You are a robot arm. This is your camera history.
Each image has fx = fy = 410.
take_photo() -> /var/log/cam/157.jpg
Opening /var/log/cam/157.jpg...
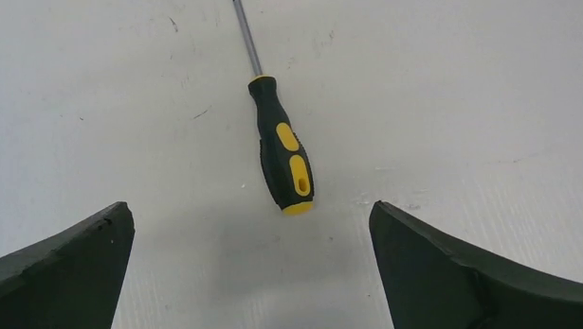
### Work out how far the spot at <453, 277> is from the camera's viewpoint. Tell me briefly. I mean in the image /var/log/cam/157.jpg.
The camera is 9.2 cm from the spot at <453, 277>.

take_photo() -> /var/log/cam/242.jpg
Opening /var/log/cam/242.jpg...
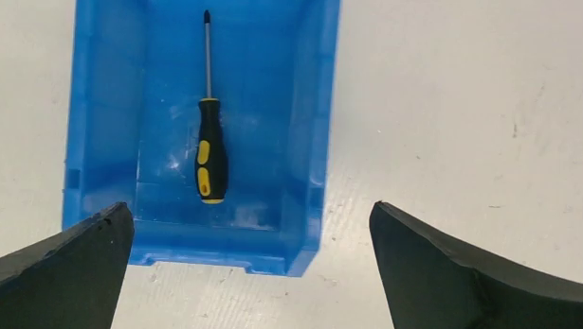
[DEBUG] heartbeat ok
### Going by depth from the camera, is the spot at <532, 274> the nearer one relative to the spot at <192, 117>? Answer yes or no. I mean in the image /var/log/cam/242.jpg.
Yes

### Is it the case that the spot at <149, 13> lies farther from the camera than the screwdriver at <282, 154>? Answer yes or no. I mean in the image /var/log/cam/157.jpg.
Yes

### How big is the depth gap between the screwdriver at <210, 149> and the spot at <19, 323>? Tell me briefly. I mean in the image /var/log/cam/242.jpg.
It's 24.7 cm deeper.

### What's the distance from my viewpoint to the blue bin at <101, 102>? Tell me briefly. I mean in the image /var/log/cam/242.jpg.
It's roughly 24.8 cm from the lens.

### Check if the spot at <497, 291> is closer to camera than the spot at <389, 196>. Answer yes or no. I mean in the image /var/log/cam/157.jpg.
Yes

